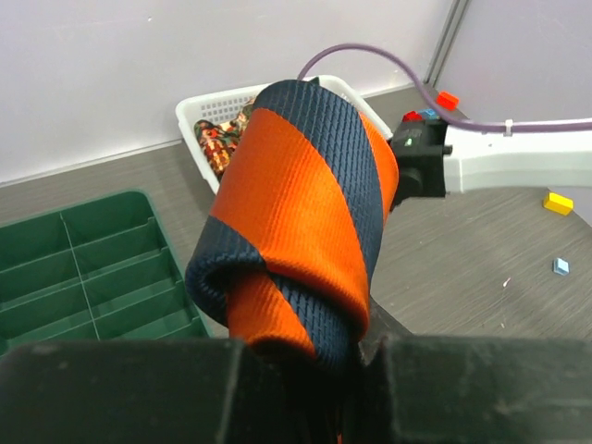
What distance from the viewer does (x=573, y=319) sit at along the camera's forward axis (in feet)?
2.10

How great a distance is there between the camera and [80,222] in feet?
2.01

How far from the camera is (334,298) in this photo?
69 mm

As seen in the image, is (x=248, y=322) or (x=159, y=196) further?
(x=159, y=196)

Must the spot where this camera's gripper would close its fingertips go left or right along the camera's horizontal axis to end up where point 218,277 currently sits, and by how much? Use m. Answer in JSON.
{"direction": "left", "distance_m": 0.025}

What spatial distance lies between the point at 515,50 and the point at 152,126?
31.25 inches

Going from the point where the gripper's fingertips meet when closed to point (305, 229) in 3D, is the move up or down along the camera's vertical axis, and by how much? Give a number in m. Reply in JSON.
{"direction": "up", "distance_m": 0.017}

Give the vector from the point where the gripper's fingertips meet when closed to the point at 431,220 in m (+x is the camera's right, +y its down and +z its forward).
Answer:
(0.251, -0.021, 0.602)

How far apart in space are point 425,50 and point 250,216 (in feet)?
3.58

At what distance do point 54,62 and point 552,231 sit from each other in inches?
36.69

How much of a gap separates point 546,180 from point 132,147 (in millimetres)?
718

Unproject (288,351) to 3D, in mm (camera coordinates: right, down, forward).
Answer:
(-1, 22, 67)

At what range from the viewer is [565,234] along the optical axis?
0.76 m

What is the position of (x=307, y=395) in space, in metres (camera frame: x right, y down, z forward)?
(0.002, 0.031, 0.071)

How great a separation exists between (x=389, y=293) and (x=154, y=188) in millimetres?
455

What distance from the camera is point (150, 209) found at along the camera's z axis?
62.1 cm

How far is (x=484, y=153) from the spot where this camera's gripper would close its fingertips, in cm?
28.2

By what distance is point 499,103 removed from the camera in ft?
3.04

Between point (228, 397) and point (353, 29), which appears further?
point (353, 29)

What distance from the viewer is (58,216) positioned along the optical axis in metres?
0.59

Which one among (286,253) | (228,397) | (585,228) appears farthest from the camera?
(585,228)

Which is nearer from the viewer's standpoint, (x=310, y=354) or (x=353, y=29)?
(x=310, y=354)

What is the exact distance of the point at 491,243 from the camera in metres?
0.73

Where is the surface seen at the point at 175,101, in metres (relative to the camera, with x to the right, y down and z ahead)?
(-0.227, -0.229, 0.781)

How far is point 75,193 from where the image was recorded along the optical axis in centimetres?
71.9

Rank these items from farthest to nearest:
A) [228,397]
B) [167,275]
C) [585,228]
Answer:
[585,228], [167,275], [228,397]
